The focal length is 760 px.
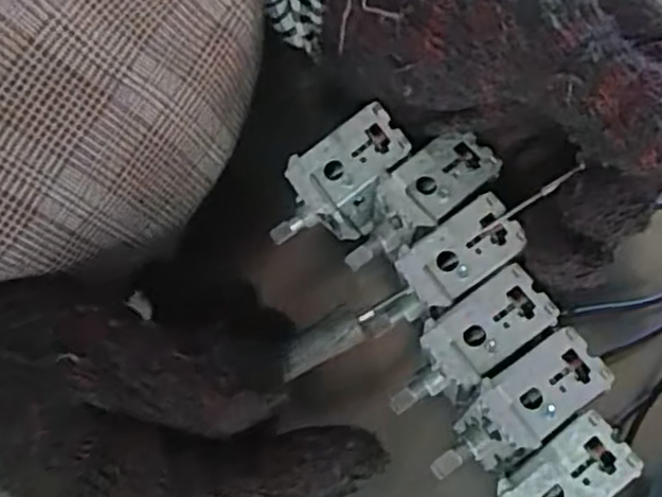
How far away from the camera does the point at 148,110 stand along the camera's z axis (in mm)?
236

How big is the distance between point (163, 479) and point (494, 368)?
0.098 meters

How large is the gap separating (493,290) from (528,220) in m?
0.024

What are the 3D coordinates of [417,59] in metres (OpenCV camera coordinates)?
(0.026, -0.055, 0.227)

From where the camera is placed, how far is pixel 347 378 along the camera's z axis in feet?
1.022

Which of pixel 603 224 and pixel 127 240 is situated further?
pixel 127 240

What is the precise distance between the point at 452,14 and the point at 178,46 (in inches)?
3.28

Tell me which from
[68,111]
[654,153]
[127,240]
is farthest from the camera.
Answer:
[127,240]

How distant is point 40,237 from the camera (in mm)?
225

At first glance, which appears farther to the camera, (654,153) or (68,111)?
(68,111)

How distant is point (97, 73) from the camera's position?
0.227 m

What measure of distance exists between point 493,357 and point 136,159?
0.123m

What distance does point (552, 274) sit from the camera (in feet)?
0.721

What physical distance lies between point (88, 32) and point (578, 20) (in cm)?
13.6

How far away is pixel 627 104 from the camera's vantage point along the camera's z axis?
7.82 inches

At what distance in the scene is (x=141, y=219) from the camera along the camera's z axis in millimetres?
252

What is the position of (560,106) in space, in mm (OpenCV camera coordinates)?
(64, -39, 212)

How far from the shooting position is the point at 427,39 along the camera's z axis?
0.728ft

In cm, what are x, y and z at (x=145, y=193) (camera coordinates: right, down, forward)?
(-5.8, -1.7, 24.6)

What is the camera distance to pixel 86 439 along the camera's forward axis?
0.208m

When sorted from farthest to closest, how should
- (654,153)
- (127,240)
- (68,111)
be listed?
(127,240), (68,111), (654,153)

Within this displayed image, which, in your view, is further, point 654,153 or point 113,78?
point 113,78

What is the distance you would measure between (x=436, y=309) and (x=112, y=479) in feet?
0.337
